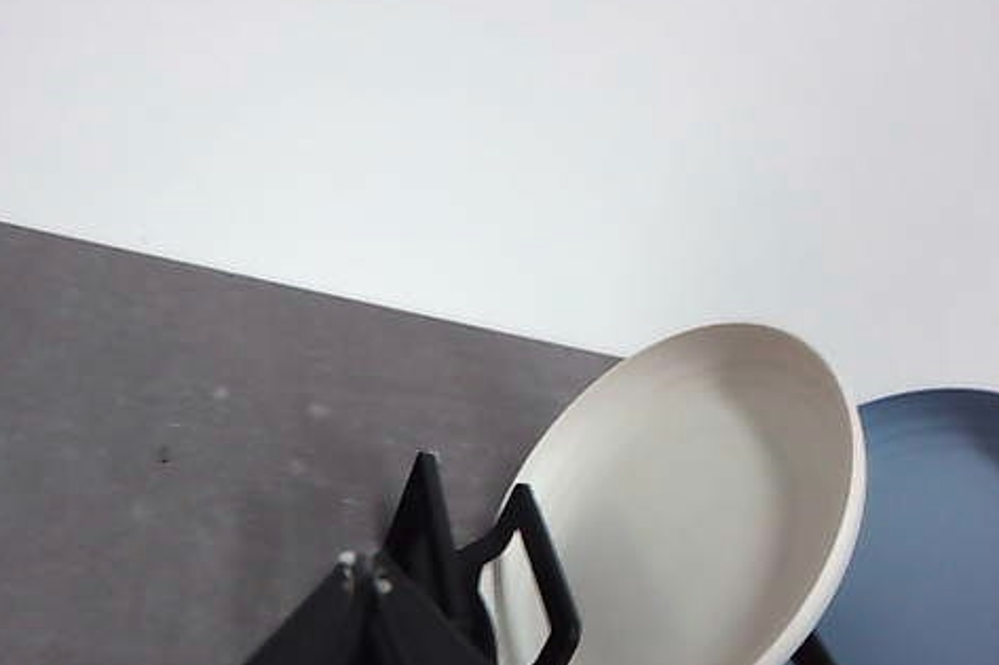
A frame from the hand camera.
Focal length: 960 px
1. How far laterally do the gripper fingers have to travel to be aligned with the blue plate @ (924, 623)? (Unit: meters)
right: 0.253 meters
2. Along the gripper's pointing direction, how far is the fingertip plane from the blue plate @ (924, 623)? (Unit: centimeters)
25.8 centimeters
